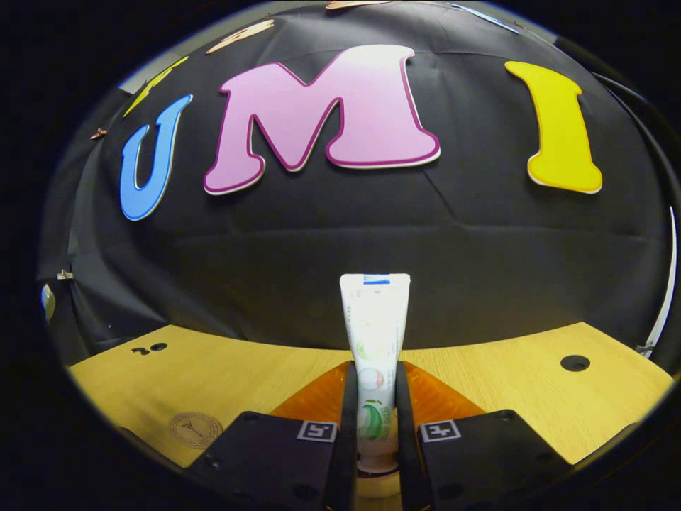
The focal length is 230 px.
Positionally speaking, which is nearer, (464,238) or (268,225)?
(464,238)

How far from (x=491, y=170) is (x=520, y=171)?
0.052m

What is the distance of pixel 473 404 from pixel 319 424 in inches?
2.67

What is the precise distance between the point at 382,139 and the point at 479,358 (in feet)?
1.338

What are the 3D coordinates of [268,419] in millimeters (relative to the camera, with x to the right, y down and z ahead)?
(-32, 72, 65)

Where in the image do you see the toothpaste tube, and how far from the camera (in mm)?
[375,320], 115 mm

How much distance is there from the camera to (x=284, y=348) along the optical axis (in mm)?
425

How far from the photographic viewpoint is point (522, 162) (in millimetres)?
228

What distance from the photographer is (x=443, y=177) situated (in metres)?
0.267

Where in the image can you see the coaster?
(196, 430)

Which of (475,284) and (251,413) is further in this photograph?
(475,284)

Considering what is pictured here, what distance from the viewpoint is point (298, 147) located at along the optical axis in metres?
0.287

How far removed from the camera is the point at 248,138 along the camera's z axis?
0.294 metres

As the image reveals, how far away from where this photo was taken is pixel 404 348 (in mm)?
372

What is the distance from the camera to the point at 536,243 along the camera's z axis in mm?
255

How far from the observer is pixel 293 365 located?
0.357 m

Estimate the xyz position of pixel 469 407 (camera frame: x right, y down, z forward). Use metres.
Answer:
(0.053, 0.077, 0.067)

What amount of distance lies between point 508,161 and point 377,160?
193 millimetres

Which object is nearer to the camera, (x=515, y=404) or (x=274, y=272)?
(x=515, y=404)
